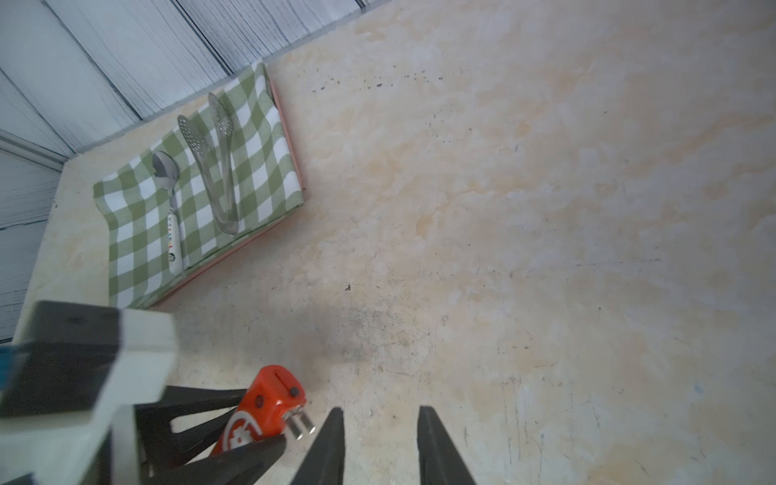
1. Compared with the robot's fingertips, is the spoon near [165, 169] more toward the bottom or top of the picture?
The spoon near [165, 169] is nearer the top of the picture than the robot's fingertips.
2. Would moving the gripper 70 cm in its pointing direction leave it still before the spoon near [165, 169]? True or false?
false
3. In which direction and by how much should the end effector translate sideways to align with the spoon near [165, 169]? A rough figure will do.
Something like 30 cm to the left.
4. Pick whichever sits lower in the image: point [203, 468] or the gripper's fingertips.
In the image, point [203, 468] appears lower than the gripper's fingertips.
